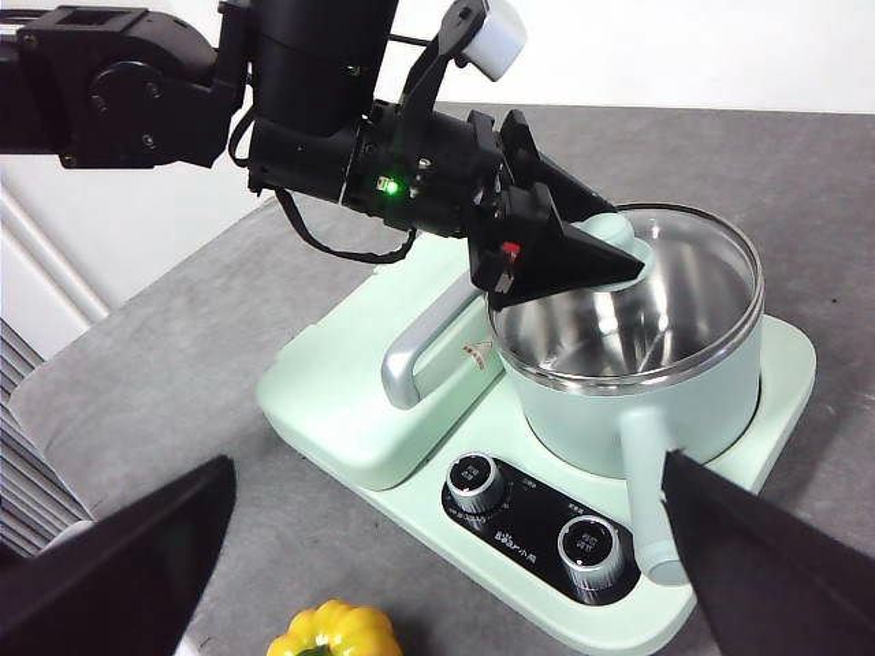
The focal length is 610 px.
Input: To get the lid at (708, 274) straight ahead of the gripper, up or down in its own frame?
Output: down
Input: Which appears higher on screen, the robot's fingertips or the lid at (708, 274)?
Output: the lid at (708, 274)
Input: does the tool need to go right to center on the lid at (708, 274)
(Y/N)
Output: Y
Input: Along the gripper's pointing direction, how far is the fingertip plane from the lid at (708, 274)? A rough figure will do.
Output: 24 cm
